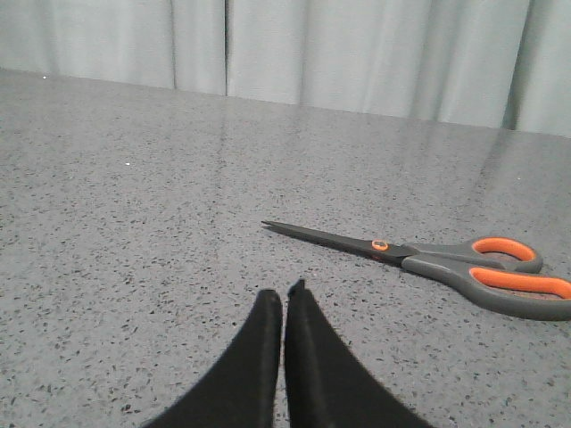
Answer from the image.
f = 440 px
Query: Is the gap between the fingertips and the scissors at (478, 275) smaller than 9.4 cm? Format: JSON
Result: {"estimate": false}
